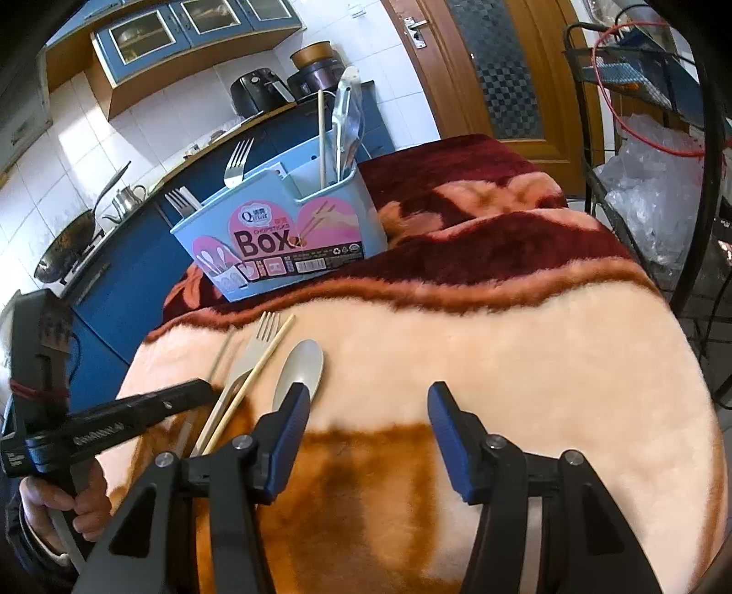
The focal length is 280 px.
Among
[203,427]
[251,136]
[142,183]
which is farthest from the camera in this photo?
[142,183]

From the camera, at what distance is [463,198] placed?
0.24 m

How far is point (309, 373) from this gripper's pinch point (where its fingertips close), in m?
0.05

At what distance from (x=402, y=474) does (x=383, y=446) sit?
0.057 feet

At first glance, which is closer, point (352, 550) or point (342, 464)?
point (352, 550)

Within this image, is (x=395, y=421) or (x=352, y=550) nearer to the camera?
(x=352, y=550)

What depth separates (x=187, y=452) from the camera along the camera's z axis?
162 mm

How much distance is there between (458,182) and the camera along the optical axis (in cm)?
26.3

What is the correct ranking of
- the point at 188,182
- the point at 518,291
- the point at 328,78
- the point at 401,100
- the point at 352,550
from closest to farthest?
the point at 352,550 → the point at 518,291 → the point at 188,182 → the point at 328,78 → the point at 401,100

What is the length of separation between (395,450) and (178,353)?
10.38 inches

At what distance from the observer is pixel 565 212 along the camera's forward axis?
0.17 m

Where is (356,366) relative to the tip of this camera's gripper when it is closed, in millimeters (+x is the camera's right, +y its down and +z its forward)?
(-7, -9, 29)

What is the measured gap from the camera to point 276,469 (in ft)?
0.23

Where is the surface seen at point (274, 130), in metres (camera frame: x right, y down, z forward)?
(-0.333, -0.678, 0.813)

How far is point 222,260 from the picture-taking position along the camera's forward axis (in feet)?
0.79

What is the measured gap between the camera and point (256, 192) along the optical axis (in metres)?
0.19

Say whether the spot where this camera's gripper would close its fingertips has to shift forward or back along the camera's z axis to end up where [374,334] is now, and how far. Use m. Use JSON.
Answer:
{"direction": "forward", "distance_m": 0.041}

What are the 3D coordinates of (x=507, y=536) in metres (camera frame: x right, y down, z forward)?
(0.031, 0.048, 0.042)

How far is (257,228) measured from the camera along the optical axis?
212mm

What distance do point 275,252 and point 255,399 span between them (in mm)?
126

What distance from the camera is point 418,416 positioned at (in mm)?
125

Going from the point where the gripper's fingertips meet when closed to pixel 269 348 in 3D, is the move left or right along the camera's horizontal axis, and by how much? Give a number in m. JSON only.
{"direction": "left", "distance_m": 0.071}

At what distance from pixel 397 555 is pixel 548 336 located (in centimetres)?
12.4

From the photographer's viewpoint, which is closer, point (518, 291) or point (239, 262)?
point (518, 291)

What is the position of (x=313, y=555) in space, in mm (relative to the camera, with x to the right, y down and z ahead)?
(-24, 108, 91)

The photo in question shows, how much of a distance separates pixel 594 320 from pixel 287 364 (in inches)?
7.12

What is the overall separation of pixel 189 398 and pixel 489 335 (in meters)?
0.20
